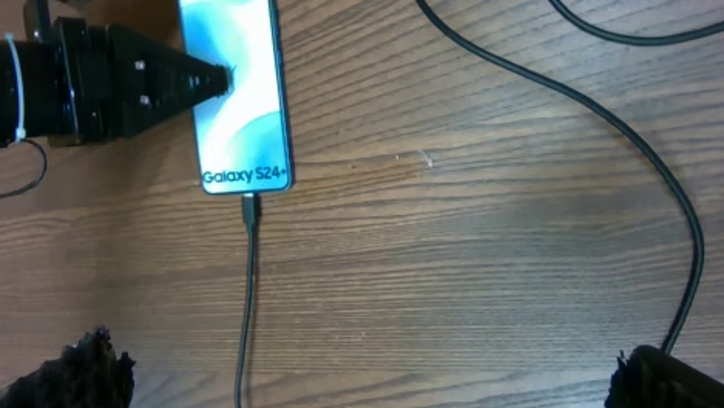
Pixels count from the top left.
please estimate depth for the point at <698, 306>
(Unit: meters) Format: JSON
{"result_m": 0.278}
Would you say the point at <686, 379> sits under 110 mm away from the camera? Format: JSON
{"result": true}
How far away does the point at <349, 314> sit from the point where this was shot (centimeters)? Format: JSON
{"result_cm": 37.0}
